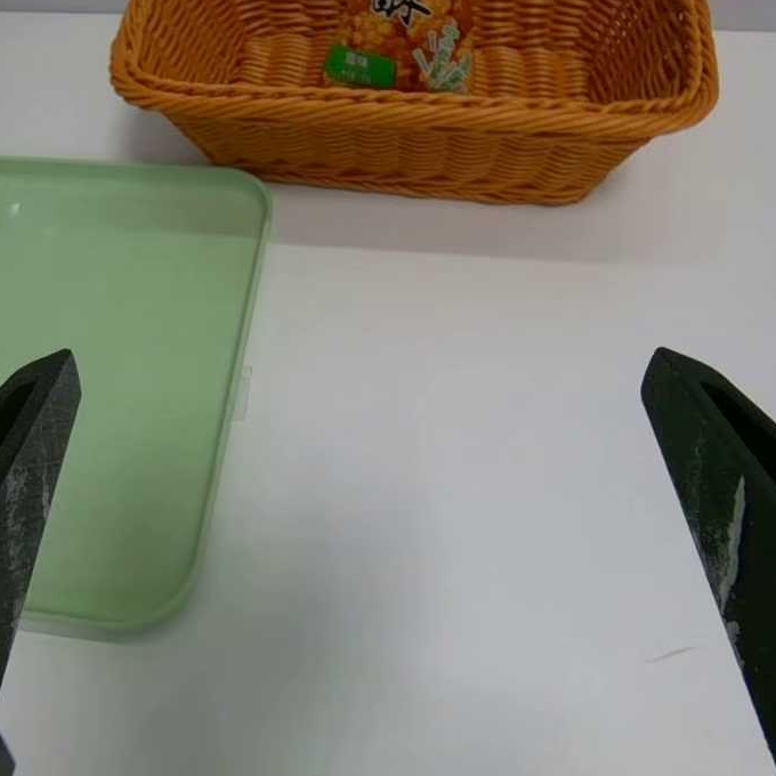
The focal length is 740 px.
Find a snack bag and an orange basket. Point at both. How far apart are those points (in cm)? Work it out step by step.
Snack bag: pixel (403, 42), depth ≈ 40.5 cm
Orange basket: pixel (595, 79), depth ≈ 45.1 cm
Offset in the image plane ≈ 12.4 cm
Depth offset = 45.1 − 40.5 = 4.6 cm
Total distance = √(offset in the image plane² + depth offset²) = √(12.4² + 4.6²) = 13.2 cm
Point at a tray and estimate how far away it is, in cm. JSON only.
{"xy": [17, 259], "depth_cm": 42.5}
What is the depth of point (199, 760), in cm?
29.3
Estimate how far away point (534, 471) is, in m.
0.34
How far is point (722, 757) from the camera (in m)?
0.28
